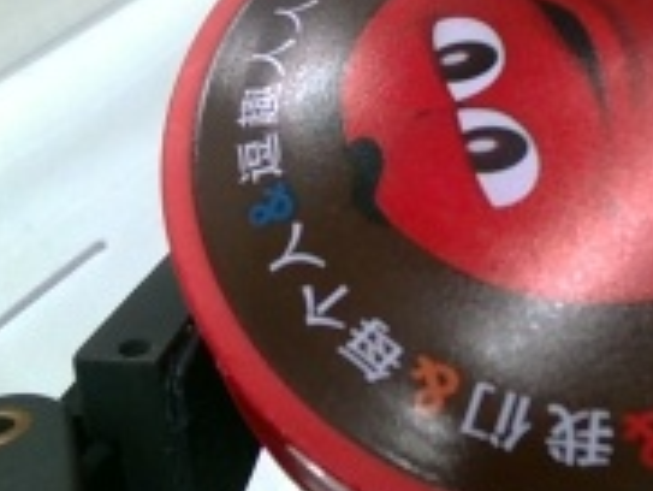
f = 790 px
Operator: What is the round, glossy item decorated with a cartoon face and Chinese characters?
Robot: It appears to be a round tin or lid with a printed cartoon design.
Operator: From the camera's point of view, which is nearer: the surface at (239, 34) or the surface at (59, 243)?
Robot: The surface at (239, 34)
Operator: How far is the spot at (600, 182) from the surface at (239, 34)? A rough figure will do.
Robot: 4 cm
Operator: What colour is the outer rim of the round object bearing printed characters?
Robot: The outer rim is red.
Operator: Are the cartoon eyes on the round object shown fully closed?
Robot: No, the cartoon eyes are open, with dark pupils visible.
